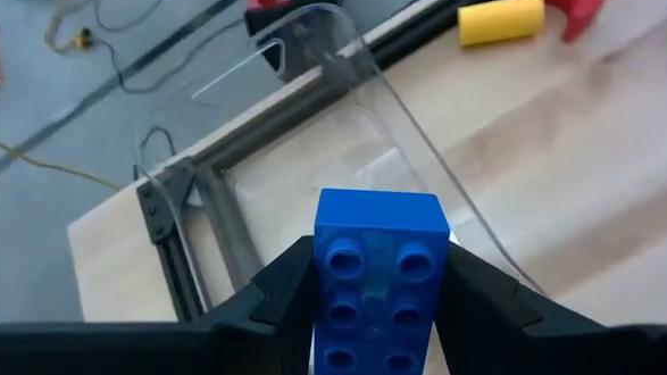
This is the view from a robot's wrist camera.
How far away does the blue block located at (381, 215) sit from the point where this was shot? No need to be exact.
I'd say 89 mm.
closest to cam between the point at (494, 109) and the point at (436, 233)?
The point at (436, 233) is closest.
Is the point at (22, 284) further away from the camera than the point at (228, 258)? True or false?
True.
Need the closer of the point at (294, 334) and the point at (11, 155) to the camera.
The point at (294, 334) is closest.
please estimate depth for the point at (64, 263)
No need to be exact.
Depth: 1501 mm.
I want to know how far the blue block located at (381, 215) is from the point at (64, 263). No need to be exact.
Estimated: 1820 mm.
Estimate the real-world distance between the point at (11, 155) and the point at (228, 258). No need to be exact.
I get 2105 mm.
